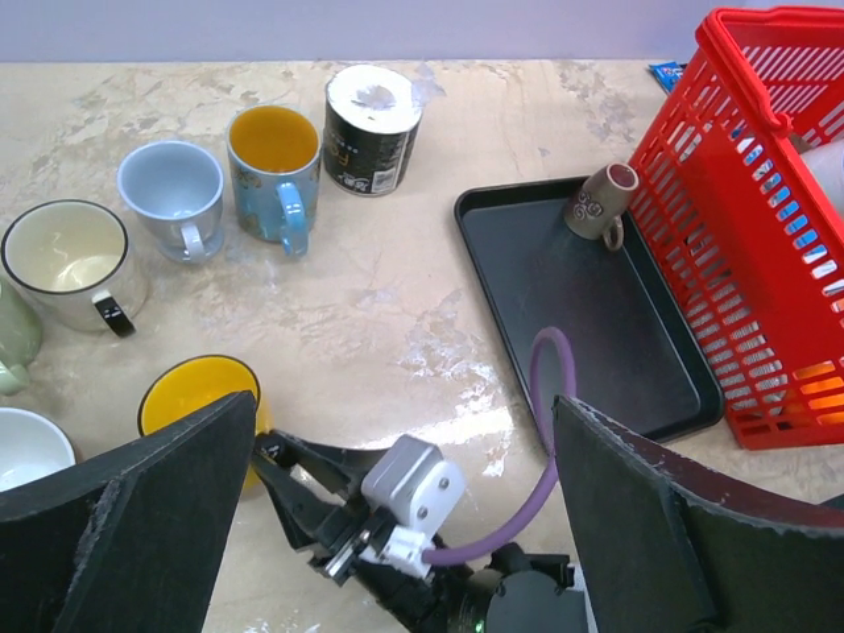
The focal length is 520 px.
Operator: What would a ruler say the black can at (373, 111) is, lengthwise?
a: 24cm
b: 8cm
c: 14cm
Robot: c
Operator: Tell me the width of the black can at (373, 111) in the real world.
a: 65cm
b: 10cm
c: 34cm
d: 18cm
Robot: b
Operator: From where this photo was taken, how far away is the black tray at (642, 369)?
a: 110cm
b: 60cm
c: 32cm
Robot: b
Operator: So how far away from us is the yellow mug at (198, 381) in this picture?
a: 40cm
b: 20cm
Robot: a
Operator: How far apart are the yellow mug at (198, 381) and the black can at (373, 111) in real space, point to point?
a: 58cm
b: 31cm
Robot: b
